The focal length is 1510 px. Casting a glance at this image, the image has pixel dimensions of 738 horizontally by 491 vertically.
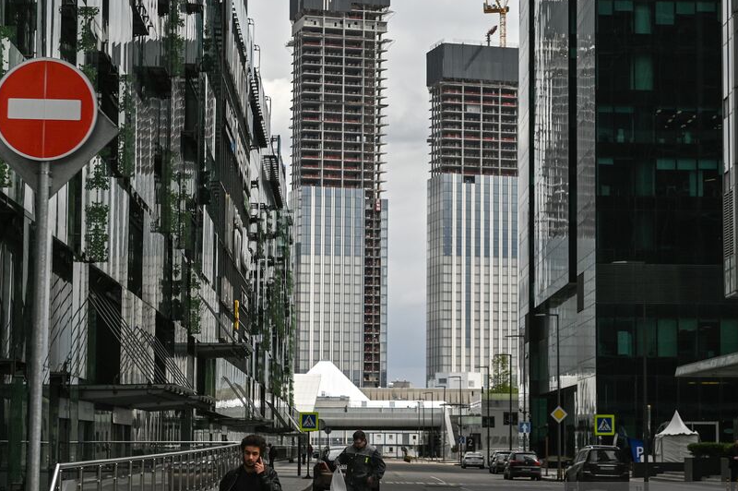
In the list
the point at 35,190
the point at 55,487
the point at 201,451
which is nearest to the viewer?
the point at 35,190

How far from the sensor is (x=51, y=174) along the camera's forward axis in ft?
34.0

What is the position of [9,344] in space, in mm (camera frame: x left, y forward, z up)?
(5092, 21783, -1410)

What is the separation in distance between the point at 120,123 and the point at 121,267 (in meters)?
3.54

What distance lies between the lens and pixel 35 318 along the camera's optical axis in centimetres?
1006

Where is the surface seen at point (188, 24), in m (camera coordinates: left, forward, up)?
(6.16, 52.26, 7.57)

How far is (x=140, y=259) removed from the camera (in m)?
39.0

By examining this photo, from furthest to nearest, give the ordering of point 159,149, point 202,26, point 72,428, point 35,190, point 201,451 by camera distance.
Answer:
point 202,26
point 159,149
point 72,428
point 201,451
point 35,190

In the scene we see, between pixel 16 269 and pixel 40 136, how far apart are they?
503 inches

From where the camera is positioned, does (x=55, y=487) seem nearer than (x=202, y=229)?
Yes

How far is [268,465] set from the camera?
15.5 meters

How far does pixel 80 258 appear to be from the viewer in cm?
2883

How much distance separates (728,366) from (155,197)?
39706 mm

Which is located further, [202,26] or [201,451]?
[202,26]

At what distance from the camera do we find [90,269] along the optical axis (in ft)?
101

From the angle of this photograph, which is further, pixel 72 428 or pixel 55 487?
pixel 72 428

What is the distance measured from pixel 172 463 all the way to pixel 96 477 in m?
6.53

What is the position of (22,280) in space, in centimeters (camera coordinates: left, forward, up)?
(521, 2313, -52)

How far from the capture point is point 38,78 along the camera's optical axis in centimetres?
1040

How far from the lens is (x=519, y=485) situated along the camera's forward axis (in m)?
59.4

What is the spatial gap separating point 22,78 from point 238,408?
63.3 metres

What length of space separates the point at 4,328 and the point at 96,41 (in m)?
10.2

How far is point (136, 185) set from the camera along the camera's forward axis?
37467mm
